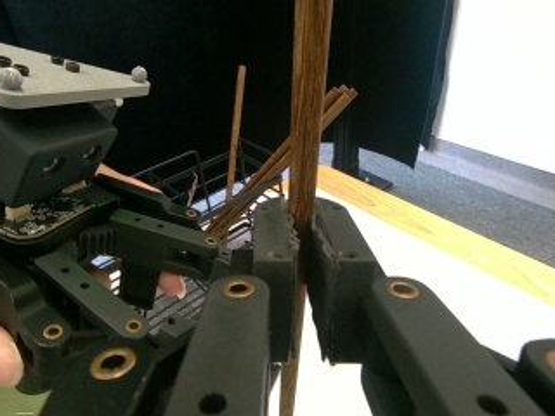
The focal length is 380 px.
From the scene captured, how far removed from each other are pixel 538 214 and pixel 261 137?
1116 millimetres

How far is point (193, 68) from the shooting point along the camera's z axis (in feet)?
3.761

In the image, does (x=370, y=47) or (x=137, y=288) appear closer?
(x=137, y=288)

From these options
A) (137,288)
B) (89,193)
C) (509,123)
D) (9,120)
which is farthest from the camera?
(509,123)

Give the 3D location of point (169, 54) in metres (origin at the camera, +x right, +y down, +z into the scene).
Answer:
(-0.315, -0.446, 1.077)

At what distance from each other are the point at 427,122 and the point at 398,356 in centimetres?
200.9

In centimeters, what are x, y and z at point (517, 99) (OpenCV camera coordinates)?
(97.3, -44.0, 155.2)

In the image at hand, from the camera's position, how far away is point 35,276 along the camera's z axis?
13.1cm

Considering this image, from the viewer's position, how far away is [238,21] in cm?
116.3

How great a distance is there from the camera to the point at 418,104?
1.325 metres

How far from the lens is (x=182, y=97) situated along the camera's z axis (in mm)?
1172

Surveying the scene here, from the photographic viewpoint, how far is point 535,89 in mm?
1485

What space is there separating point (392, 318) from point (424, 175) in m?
1.859

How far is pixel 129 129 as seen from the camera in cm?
111.2

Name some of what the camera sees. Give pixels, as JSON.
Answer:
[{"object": "wire basket", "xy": [184, 179]}]

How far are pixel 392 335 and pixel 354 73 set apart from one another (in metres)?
1.507

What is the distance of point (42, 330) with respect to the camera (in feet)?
0.384
